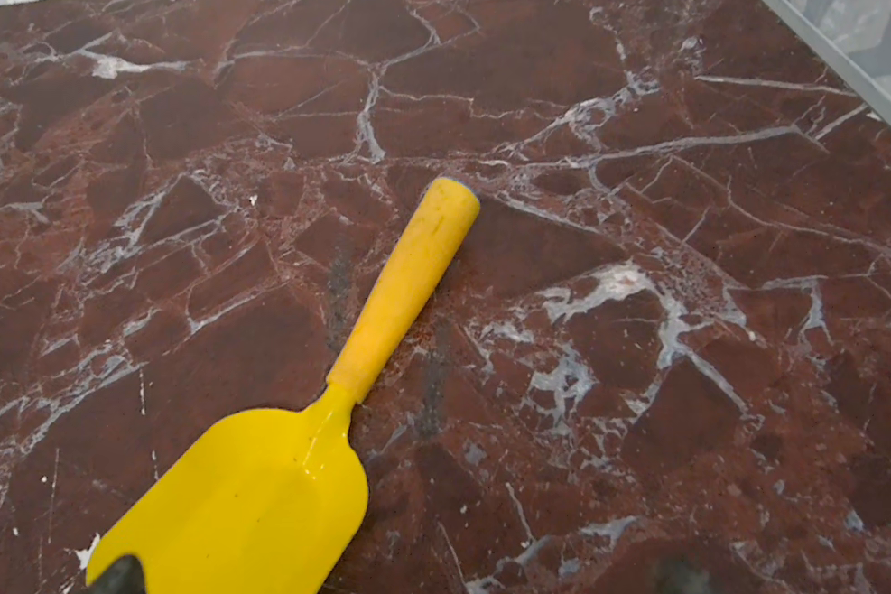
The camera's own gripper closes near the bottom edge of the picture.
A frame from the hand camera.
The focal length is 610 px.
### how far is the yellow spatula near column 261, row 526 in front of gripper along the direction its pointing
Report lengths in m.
Approximately 0.089 m.

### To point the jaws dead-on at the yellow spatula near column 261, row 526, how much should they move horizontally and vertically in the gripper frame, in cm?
4.4 cm to the left, 9.5 cm down.

